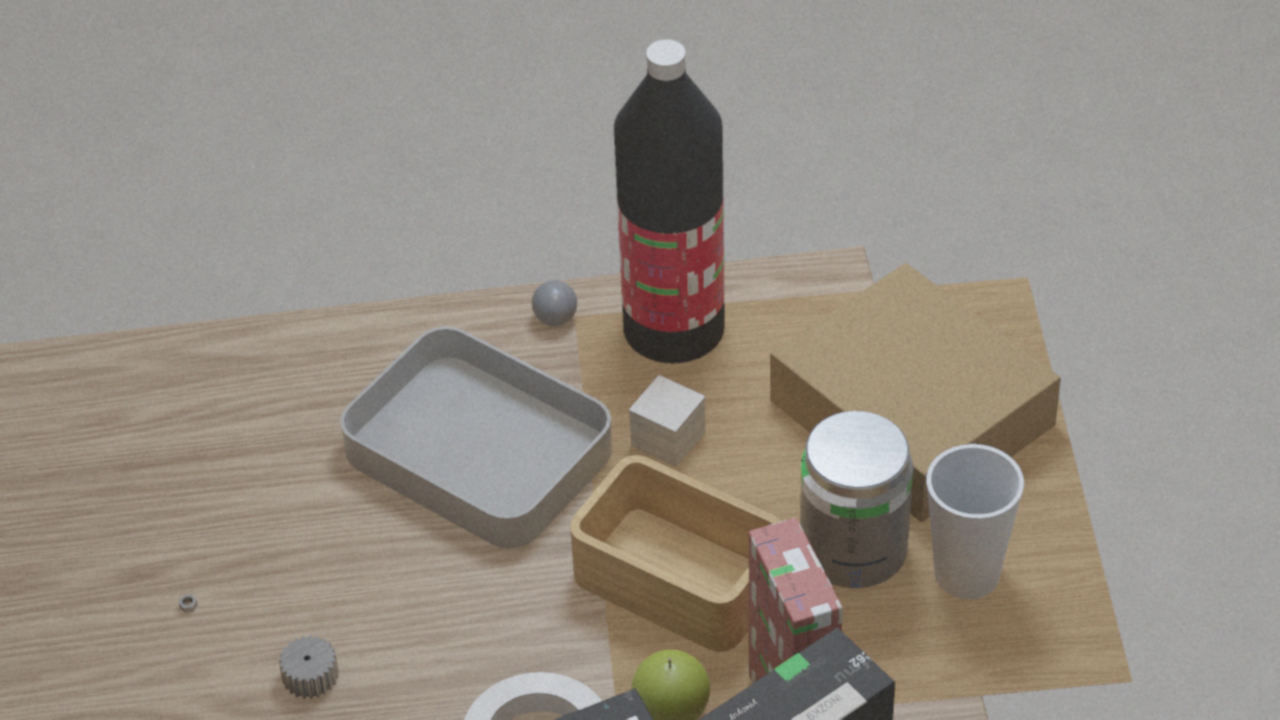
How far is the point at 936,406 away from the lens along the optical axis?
2335mm

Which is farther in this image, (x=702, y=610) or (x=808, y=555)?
(x=702, y=610)

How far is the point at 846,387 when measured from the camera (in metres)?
2.352

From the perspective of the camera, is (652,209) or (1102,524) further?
(1102,524)

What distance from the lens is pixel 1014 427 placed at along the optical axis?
2347 millimetres

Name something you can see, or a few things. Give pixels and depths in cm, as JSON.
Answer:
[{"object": "block", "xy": [667, 421], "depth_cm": 235.3}, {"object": "box", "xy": [786, 597], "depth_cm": 205.9}]

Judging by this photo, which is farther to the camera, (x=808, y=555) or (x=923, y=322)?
(x=923, y=322)

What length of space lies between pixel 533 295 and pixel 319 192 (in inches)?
48.41

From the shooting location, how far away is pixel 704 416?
93.98 inches

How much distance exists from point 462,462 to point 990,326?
451 millimetres

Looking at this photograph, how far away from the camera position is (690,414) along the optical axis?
7.739ft

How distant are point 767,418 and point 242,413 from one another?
1.450 feet

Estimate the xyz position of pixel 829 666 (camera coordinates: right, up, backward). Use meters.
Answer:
(0.130, -0.210, -1.980)

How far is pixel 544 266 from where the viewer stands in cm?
355.4

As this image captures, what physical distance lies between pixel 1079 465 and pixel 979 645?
43.18 inches

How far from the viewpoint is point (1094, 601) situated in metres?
2.271

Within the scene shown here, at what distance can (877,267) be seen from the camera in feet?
11.602

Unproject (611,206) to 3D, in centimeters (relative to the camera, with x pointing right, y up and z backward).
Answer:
(-3.6, 19.3, -362.3)
